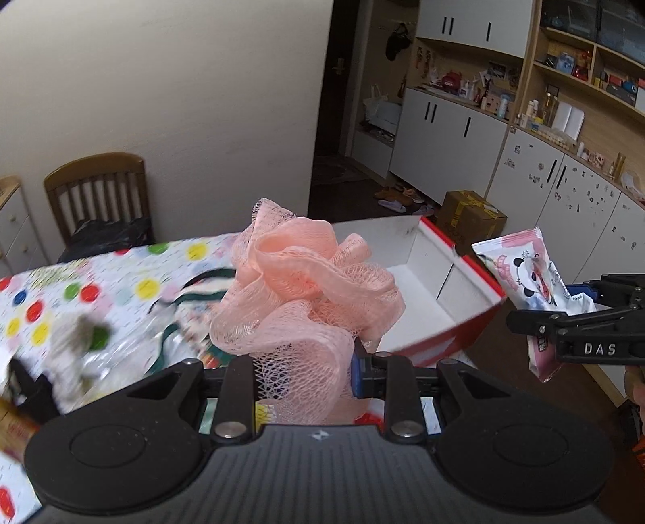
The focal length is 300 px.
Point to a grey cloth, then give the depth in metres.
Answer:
(73, 355), 0.257 metres

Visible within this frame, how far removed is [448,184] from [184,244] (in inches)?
79.66

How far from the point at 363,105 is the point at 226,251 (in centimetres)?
280.7

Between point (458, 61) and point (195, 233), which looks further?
point (458, 61)

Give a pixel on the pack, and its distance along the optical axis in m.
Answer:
(532, 282), 0.180 m

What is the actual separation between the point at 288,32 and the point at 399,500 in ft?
4.20

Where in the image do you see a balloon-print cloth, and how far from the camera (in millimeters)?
(61, 298), 378 millimeters

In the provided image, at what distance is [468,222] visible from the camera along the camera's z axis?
65.17 inches

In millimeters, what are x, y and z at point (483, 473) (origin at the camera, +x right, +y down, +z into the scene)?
(31, 38, 41)

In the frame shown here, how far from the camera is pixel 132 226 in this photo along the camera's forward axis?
3.108ft

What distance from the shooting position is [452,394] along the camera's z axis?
75 mm

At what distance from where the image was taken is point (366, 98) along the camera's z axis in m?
2.68

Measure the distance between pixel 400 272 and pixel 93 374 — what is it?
0.52m

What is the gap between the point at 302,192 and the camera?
4.628 feet

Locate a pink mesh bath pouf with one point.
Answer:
(302,290)

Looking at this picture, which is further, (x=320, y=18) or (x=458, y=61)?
(x=458, y=61)

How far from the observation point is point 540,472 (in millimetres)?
36

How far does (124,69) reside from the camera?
706mm

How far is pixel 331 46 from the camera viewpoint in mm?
2347

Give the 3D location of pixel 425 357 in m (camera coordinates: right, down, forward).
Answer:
(0.129, 0.108, 0.341)

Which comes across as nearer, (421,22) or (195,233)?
(195,233)
